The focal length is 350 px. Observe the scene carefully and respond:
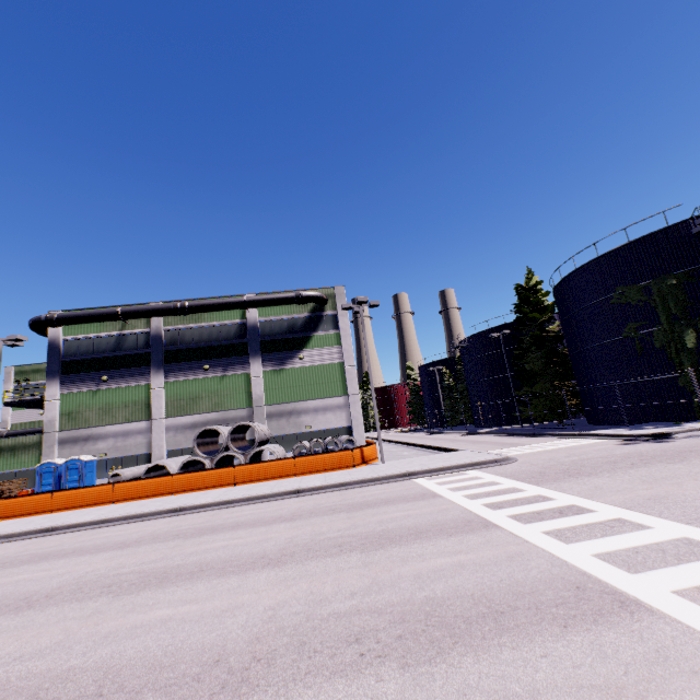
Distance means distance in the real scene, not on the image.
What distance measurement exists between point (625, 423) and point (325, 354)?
72.2ft

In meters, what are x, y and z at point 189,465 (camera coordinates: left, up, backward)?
(10.70, -7.71, -23.38)

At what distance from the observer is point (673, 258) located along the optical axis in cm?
2211

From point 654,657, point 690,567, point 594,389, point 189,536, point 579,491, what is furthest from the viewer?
point 594,389

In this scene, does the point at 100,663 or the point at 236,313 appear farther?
the point at 236,313

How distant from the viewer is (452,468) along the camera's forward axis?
639 inches

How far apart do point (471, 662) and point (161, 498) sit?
62.3 feet

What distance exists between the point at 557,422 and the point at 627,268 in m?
18.5

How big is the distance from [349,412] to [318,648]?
25485 millimetres

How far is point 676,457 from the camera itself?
12.7 metres

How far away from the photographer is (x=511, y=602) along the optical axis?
4.89m

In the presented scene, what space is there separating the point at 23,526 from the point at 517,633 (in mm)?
20150

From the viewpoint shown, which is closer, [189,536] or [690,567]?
[690,567]

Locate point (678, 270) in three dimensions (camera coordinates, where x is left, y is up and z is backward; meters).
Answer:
(-20.56, 4.96, -21.89)

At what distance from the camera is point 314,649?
4.43m

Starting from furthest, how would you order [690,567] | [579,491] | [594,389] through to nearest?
[594,389] → [579,491] → [690,567]

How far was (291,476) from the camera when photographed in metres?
19.7

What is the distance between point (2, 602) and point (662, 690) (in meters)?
11.3

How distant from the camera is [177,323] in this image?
3027cm

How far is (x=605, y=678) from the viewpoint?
3.37m

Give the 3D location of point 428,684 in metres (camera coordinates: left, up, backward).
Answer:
(-0.80, -3.44, -3.60)

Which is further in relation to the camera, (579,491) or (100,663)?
(579,491)

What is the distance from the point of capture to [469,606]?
4.92 m
